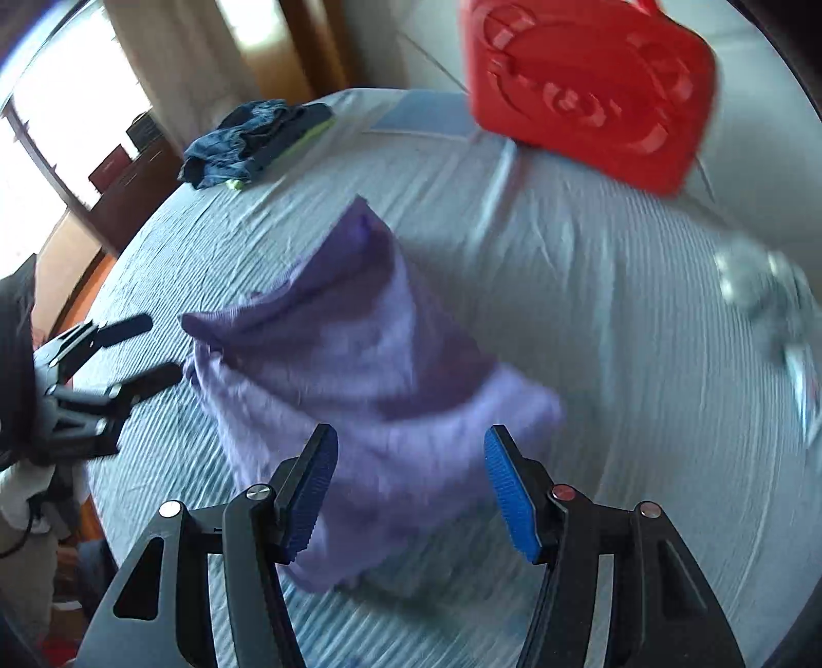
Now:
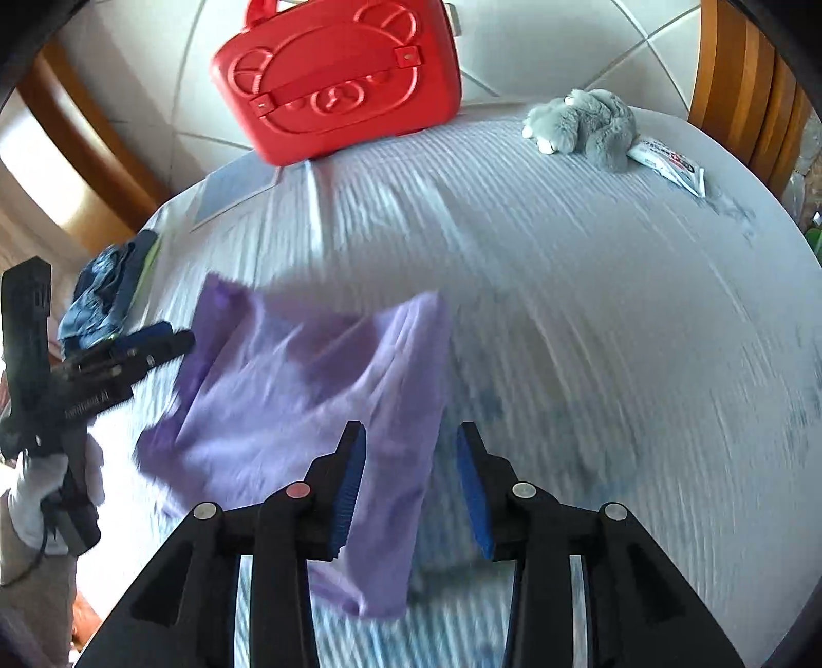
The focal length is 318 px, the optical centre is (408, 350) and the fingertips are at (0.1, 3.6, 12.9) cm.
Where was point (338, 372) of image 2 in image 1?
[428, 395]
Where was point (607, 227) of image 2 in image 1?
[720, 416]
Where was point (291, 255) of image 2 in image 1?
[446, 228]
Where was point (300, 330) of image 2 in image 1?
[415, 316]
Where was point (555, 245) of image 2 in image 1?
[672, 400]
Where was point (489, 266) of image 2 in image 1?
[610, 374]
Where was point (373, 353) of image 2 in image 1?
[467, 399]
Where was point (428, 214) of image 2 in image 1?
[593, 283]
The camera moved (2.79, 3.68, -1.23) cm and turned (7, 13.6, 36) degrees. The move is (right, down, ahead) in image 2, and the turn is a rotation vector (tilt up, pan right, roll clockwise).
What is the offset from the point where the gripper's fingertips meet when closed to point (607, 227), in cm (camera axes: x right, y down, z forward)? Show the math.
In image 1: (720, 416)
Lens distortion: too large to triangulate
Estimated depth ≈ 23.5 cm
Right of the camera ≈ 18.4 cm
Down from the camera ≈ -11.3 cm
Offset = (right, down, depth) − fingertips = (18.4, -11.3, 23.5) − (0.1, 3.6, 12.9) = (18.3, -14.9, 10.6) cm
Would the fingertips close on that exact spot? no
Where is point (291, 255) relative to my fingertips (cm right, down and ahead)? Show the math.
In image 1: (446, 228)
Lens distortion: small
Without the rotation = (446, 228) rotated by (-7, -13.6, -36) degrees = (308, 290)
Shift in y = 290 − 255 = 35 px
Pixels from centre = 290 − 350 = -60 px
Depth = (focal length × move down − pixels from centre × move ahead) ÷ shift = (318 × 3.68 − (-60) × (-1.23)) ÷ 35 = (1170.24 − 73.8) ÷ 35 = 1096.44 ÷ 35 = 31.3 cm
Right of the camera ≈ -12.6 cm
Down from the camera ≈ -10.2 cm
Offset = (right, down, depth) − fingertips = (-12.6, -10.2, 31.3) − (0.1, 3.6, 12.9) = (-12.7, -13.8, 18.4) cm
Would the fingertips close on that exact spot? no
